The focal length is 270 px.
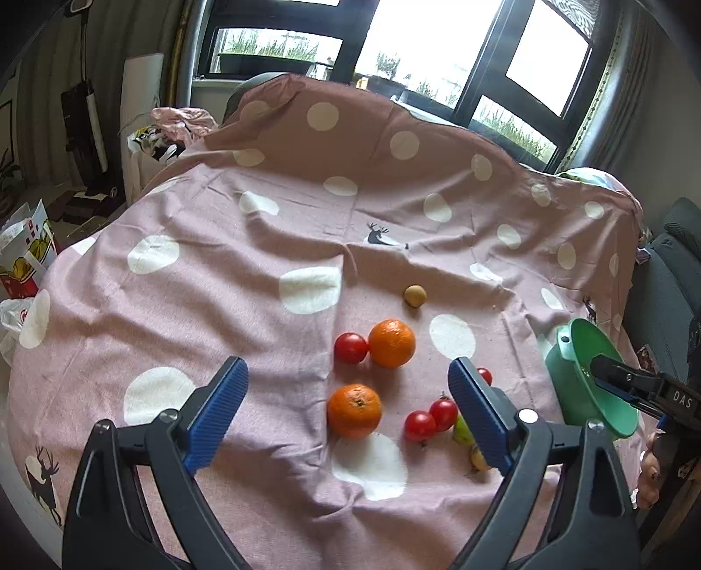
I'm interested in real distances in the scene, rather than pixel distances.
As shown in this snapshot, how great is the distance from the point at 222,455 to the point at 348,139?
22.43 inches

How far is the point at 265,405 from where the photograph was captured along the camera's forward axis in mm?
183

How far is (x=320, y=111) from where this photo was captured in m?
0.487

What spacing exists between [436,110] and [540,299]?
41.21 inches

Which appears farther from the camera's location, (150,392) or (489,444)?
(150,392)

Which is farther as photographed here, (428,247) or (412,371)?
(428,247)

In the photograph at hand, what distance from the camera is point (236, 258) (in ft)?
0.905

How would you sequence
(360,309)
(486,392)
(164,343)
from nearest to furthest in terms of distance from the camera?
(486,392), (164,343), (360,309)

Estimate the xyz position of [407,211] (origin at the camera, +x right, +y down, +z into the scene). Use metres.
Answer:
(0.103, -0.140, 0.478)

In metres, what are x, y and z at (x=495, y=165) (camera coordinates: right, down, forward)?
(0.358, -0.304, 0.552)

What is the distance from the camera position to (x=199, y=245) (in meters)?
0.278

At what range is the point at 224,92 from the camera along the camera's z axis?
0.792 m

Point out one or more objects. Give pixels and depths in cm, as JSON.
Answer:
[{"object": "small brown fruit", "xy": [414, 297], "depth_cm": 31.8}, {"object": "pink dotted cloth", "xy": [262, 333], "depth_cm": 23.0}]

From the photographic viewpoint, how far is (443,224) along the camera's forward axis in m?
0.490

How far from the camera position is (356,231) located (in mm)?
406

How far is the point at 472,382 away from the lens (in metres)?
0.087

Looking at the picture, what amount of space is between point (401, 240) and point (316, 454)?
1.137 ft

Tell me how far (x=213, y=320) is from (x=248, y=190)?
256 millimetres
